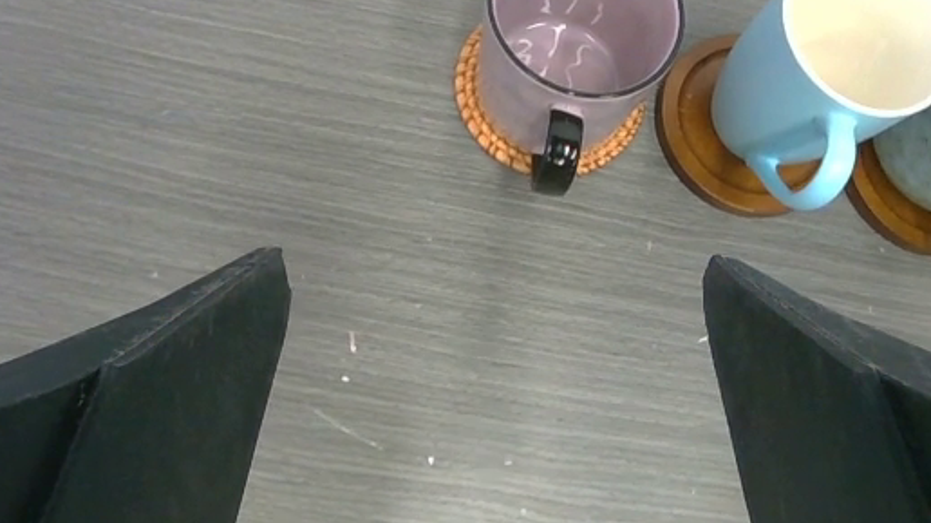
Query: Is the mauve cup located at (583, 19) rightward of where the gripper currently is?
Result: Yes
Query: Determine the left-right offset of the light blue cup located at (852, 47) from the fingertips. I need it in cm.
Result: Right: 17.3 centimeters
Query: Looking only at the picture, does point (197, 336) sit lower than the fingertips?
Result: Yes
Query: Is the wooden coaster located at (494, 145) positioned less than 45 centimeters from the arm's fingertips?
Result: Yes
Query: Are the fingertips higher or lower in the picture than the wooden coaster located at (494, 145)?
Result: Lower
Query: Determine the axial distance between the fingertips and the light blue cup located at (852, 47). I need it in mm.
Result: Roughly 192 millimeters
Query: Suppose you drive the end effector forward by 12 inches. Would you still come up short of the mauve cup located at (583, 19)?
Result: No
